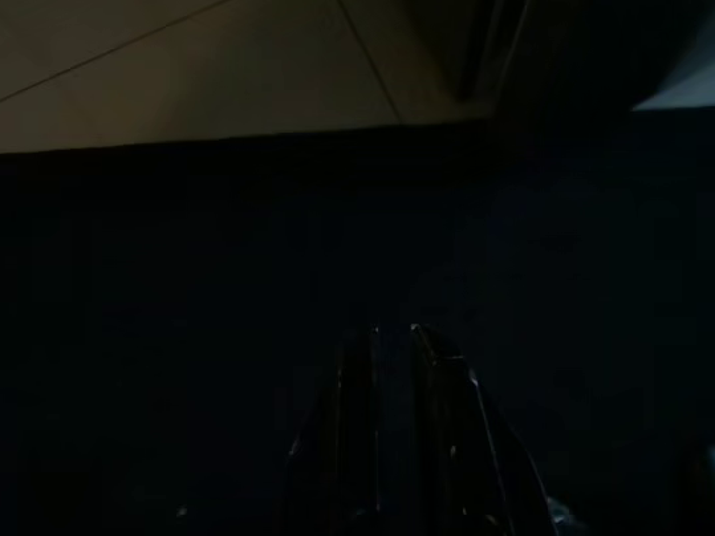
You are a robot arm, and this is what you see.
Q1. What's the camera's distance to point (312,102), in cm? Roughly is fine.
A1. Roughly 79 cm from the viewpoint.

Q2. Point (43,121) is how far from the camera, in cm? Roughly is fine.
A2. 83 cm from the camera.

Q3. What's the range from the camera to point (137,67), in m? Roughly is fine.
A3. It's roughly 0.84 m from the lens.

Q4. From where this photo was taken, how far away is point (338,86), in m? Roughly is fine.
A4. Approximately 0.79 m.

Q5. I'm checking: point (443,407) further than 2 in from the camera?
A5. Yes.

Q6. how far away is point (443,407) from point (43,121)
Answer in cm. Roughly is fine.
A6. Around 94 cm.

